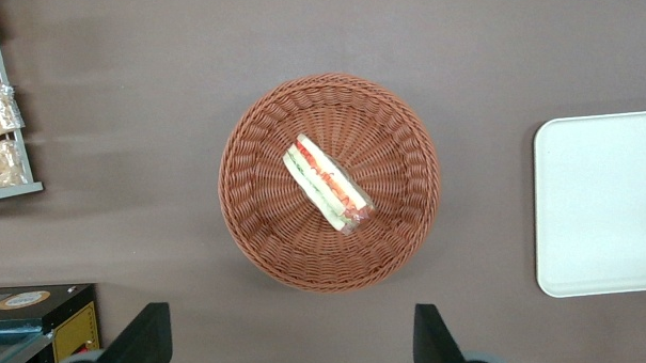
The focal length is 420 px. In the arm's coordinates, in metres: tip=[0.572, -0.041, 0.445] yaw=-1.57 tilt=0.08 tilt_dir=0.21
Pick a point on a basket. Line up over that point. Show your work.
Basket: pixel (248, 224)
Where the gripper would land: (319, 197)
Error right in the picture ≈ -0.102 m
Error up in the picture ≈ -0.048 m
Picture right, in the arm's axes = (cos(yaw), sin(yaw)) = (cos(-1.57), sin(-1.57)) = (0.001, -1.000)
Picture up, in the arm's axes = (-sin(yaw), cos(yaw)) = (1.000, 0.001)
Move = error right * picture right + error up * picture up = -0.102 * (0.001, -1.000) + (-0.048) * (1.000, 0.001) = (-0.048, 0.102) m
Goal = tip + move = (0.572, -0.041) + (-0.048, 0.102) = (0.524, 0.061) m
Length of the move = sqrt((-0.048)^2 + 0.102^2) = 0.113 m
Lined up before moving (within 0.02 m)? 0.113 >= 0.02, so no
